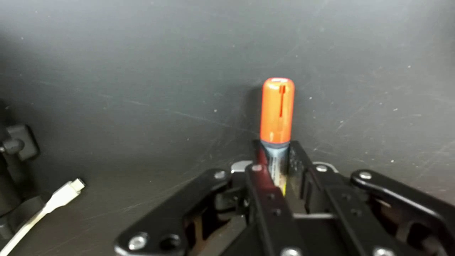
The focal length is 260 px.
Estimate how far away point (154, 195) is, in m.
0.199
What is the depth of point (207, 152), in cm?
18.8
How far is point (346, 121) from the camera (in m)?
0.183
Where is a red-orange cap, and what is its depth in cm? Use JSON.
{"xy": [277, 110], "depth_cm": 15.1}
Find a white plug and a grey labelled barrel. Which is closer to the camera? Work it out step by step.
White plug: at (64, 195), depth ≈ 18.8 cm
Grey labelled barrel: at (277, 159), depth ≈ 16.2 cm
Compare the depths: 16.2 < 18.8
Closer: grey labelled barrel
